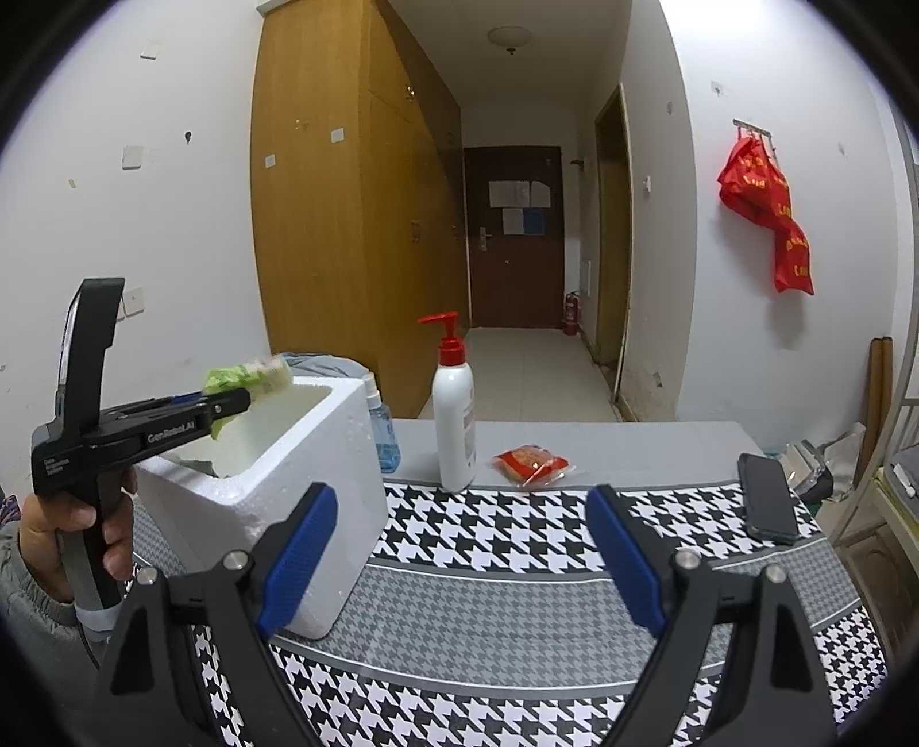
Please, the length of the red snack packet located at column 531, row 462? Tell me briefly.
Around 9.5 centimetres, longest side.
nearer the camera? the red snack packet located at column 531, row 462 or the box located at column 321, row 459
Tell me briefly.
The box is closer.
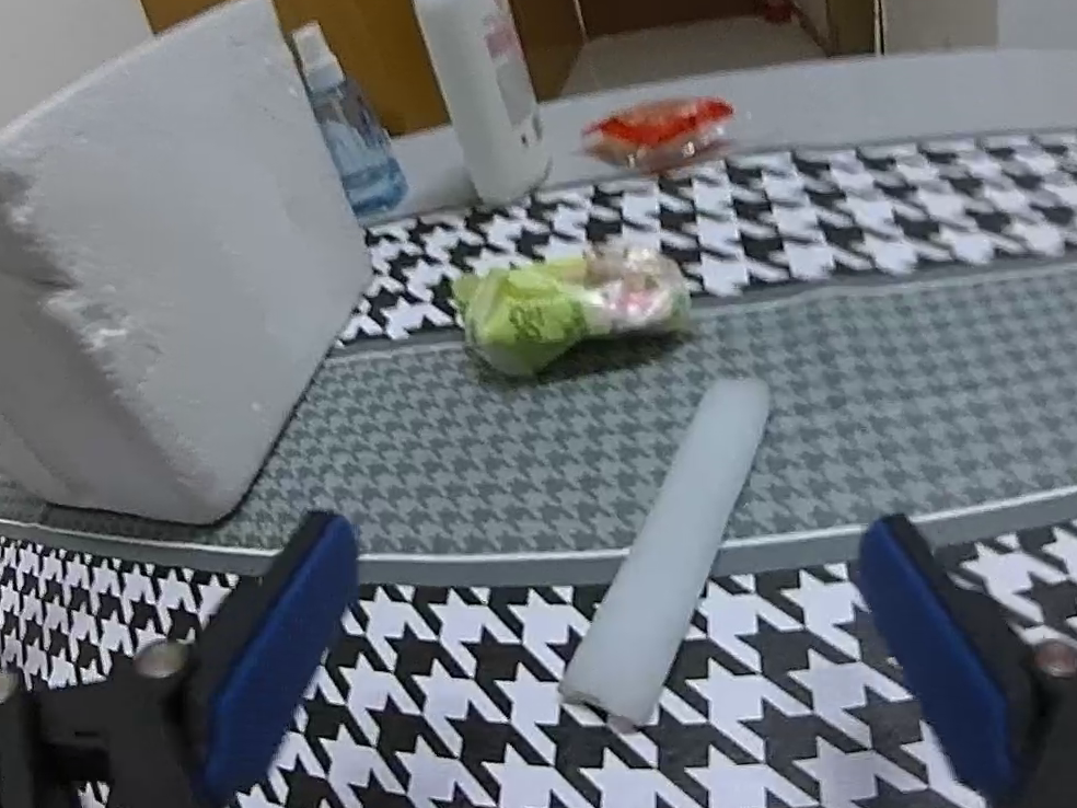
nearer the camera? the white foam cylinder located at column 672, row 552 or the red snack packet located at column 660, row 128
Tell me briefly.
The white foam cylinder is closer.
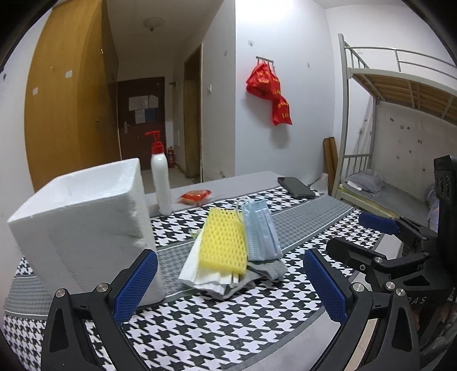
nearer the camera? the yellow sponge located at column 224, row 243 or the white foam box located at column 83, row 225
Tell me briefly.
The white foam box is closer.
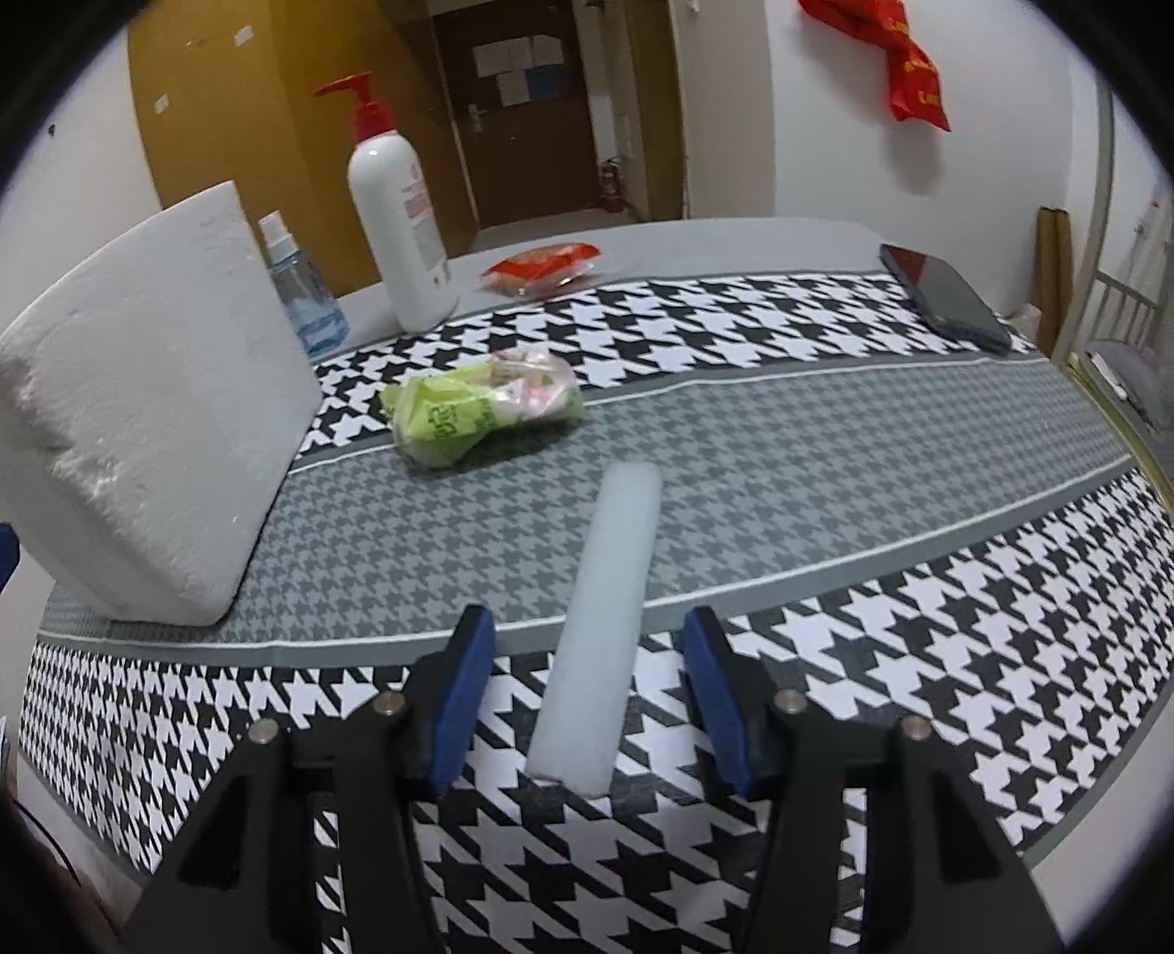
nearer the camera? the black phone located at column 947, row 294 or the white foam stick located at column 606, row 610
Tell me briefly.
The white foam stick is closer.
